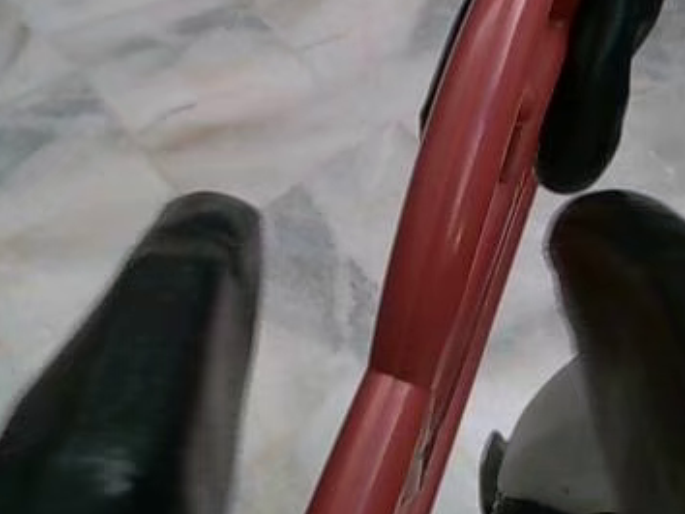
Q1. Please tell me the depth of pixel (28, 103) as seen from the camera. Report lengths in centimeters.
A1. About 107.8 centimeters.

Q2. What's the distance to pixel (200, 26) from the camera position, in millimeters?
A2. About 1166 millimeters.

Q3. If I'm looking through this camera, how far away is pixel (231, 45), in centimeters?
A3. About 114.8 centimeters.

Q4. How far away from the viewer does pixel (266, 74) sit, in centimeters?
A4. About 112.1 centimeters.

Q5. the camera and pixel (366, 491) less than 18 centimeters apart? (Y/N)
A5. Y.

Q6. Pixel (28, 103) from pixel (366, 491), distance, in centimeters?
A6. About 111.3 centimeters.

